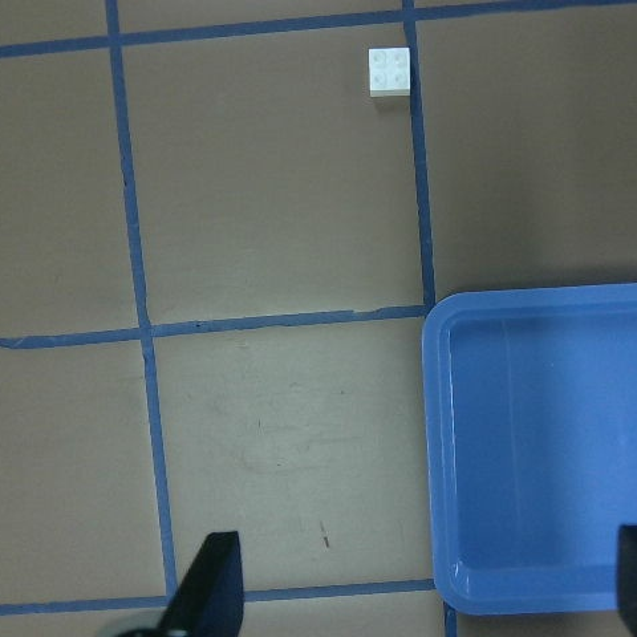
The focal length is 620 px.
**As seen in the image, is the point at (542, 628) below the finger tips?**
yes

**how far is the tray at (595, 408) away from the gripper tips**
39.6 cm

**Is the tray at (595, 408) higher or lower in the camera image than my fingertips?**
higher

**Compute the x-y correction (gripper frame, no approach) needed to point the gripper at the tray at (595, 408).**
16.8 cm right / 5.6 cm down

